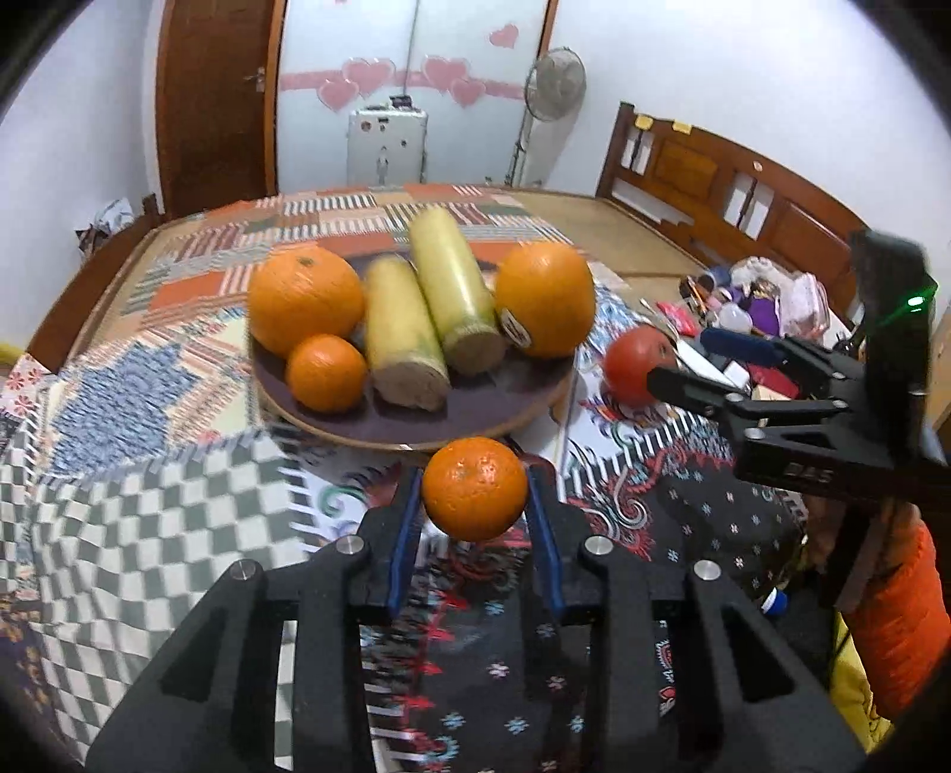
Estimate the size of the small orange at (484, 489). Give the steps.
True size ~ 3.2 cm
Edge pixels: (421, 489), (527, 489)
Size in pixels = 527 - 421 = 106 px
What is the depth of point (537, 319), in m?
0.168
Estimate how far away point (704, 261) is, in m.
1.122
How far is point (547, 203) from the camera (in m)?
1.235
